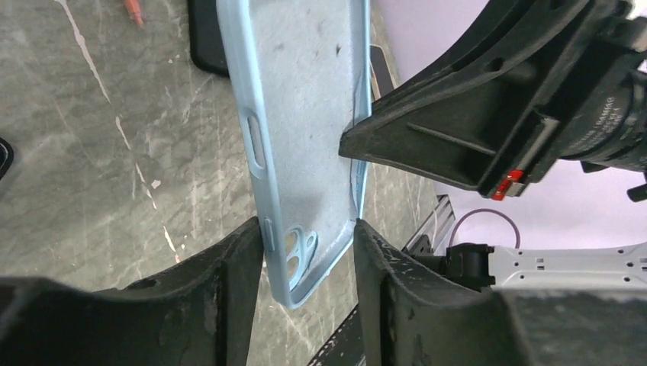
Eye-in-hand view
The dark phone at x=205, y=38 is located 11.0 in from the end effector's fingertips.
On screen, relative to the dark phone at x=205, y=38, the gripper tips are lower.
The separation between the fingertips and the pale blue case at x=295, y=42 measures 3.0 in.
